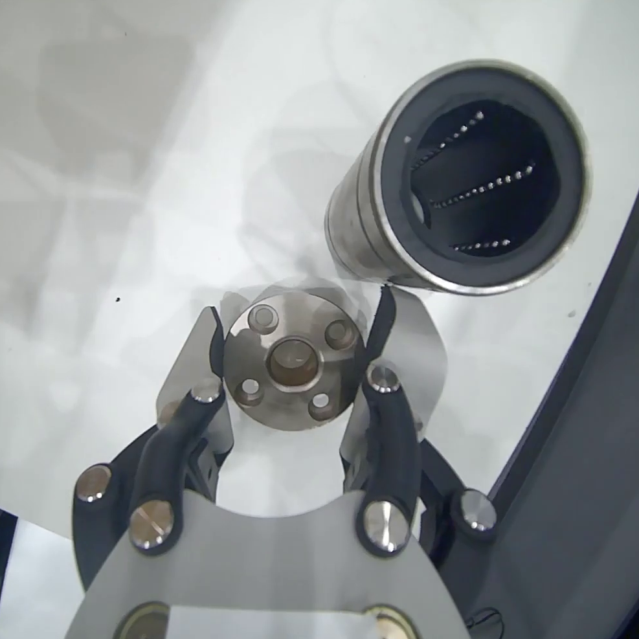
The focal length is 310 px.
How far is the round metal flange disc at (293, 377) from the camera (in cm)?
11.4
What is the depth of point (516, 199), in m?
0.075
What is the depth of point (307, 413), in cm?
11.4
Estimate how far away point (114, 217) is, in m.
0.135
